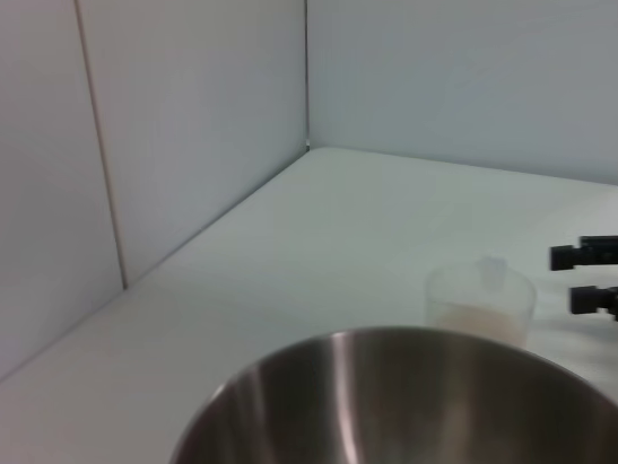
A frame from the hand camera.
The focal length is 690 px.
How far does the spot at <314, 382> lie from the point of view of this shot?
15.5 in, roughly.

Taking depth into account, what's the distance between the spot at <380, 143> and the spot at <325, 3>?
Approximately 7.2 in.

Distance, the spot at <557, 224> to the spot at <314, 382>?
The distance is about 15.9 in.

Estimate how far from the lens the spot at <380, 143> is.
Roughly 34.7 in from the viewpoint.

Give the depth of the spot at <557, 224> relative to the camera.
Around 27.5 in.

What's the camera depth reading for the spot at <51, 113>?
About 19.2 in.

